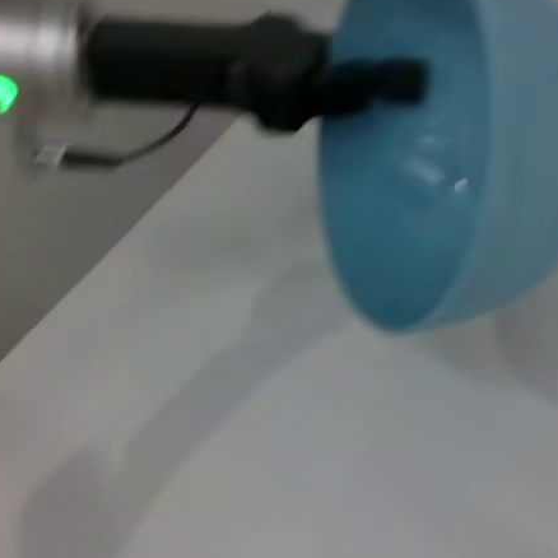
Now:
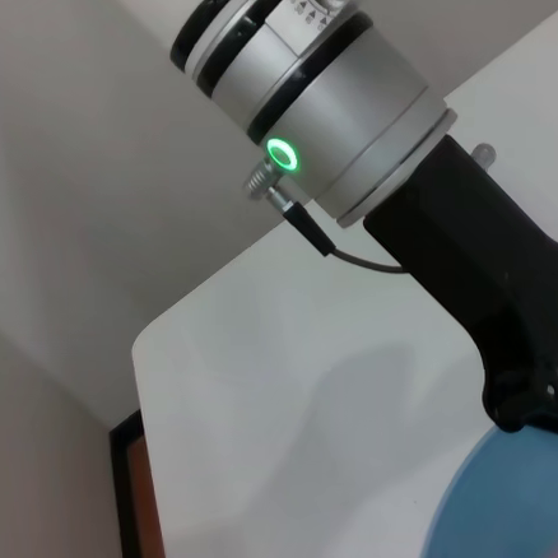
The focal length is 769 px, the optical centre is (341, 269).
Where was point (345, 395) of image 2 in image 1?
[131, 454]
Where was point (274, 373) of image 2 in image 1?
[60, 450]
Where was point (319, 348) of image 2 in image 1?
[104, 413]
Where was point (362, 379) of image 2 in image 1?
[147, 433]
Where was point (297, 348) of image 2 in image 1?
[83, 418]
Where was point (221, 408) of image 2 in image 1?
[6, 500]
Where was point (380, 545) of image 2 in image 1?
out of view
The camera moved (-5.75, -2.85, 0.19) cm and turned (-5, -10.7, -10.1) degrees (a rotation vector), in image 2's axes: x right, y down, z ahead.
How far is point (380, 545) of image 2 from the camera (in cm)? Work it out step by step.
In image 1: out of view, so can't triangulate
Estimated depth ≈ 41.9 cm
